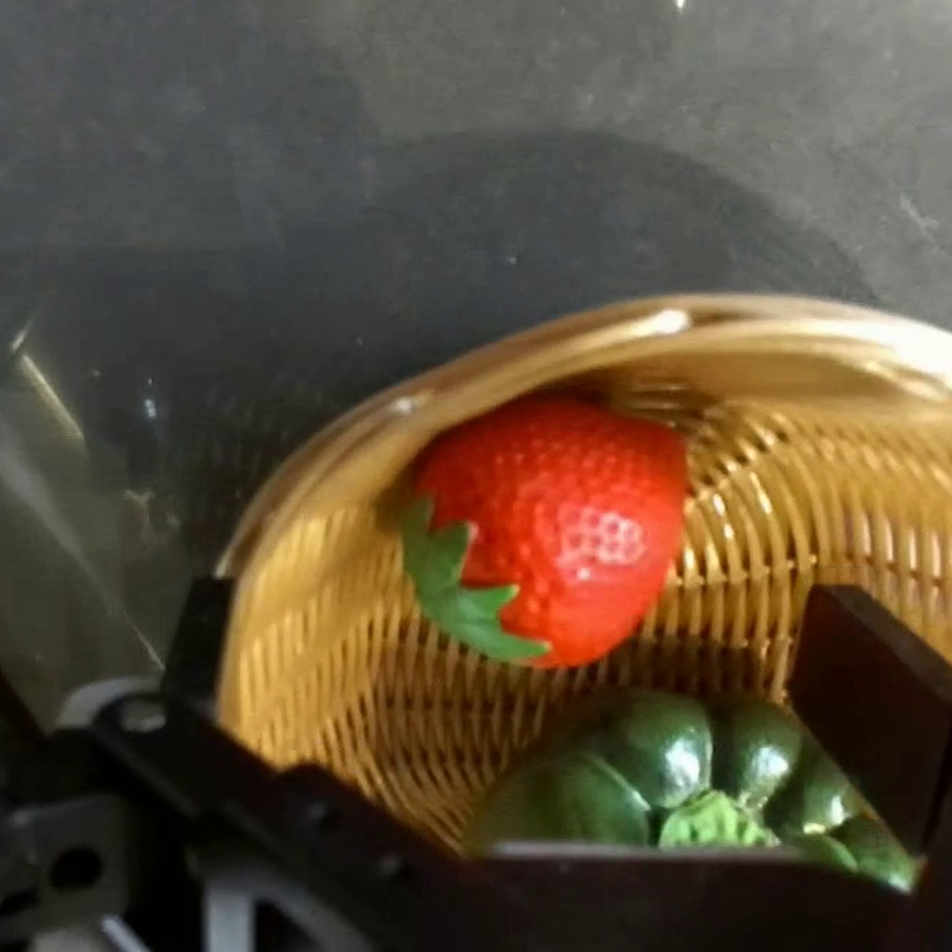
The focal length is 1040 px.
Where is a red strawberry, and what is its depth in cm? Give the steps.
Pixel: (571, 526)
Opposite edges: (500, 659), (575, 396)
Size in pixels = √((575 - 500)² + (659 - 396)²) = 273 px
Actual size ≈ 4.5 cm
Distance = focal length · actual size / size in pixels = 1040 · 4.5 / 273 = 17.1 cm
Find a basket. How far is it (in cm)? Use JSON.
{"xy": [901, 499], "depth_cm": 17.3}
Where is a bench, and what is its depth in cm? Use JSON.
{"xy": [219, 142], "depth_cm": 17.7}
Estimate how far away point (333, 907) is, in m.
0.081
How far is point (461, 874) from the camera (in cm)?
8.5
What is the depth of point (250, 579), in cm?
15.8
